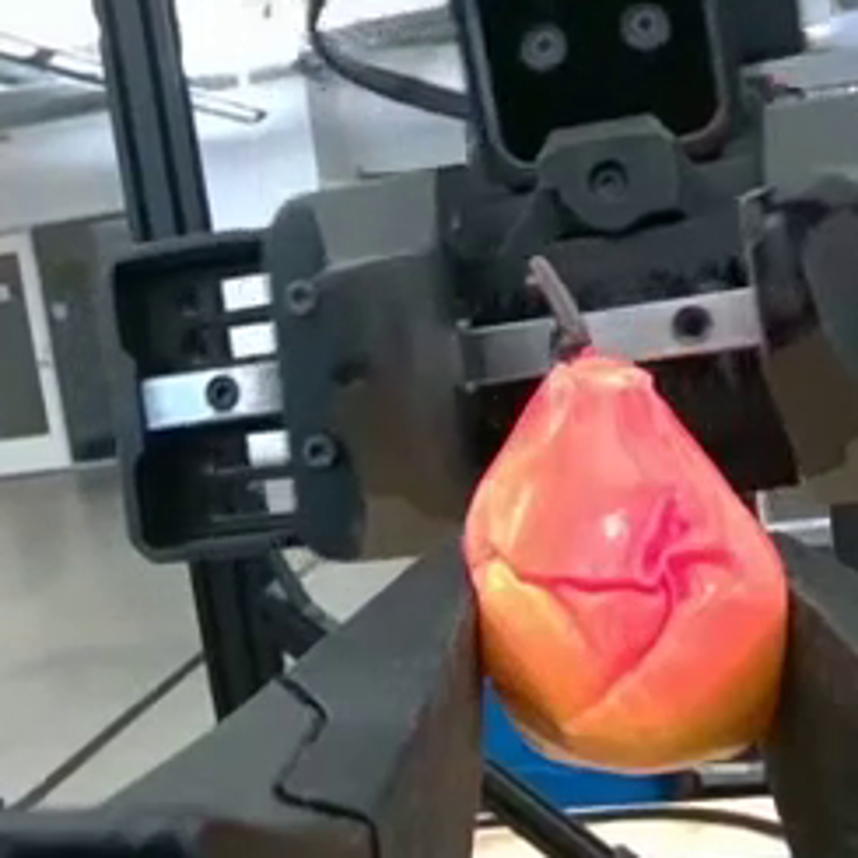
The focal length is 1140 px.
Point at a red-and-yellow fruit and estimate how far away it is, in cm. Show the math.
Pixel: (625, 586)
Opposite edges: (504, 444), (737, 751)
Apparent span = √((737 − 504)² + (751 − 444)²) = 385 px
True span ≈ 3.2 cm
Distance = focal length × true span ÷ apparent span = 1140 × 3.2 ÷ 385 = 9.5 cm
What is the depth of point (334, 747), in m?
0.07
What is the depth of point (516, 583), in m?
0.09
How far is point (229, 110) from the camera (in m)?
5.32
